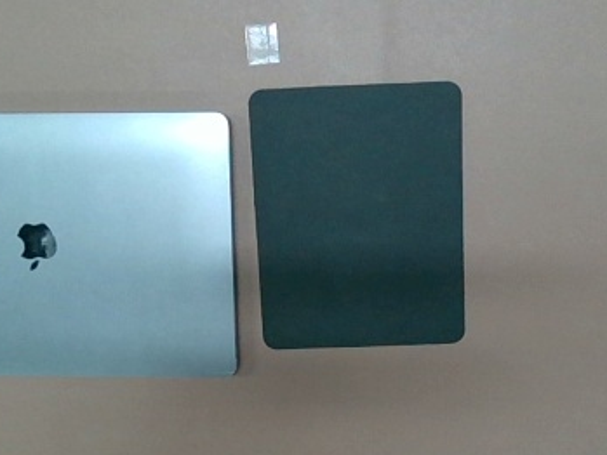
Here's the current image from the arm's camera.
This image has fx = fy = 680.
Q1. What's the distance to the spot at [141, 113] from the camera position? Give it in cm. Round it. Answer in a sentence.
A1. The spot at [141, 113] sits about 52 centimeters away.

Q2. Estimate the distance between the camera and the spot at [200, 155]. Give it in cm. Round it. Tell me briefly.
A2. About 52 centimeters.

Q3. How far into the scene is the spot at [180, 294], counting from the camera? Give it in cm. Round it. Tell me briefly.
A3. Roughly 54 centimeters from the viewpoint.

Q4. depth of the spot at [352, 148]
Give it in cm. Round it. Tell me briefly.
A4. 52 centimeters or so.

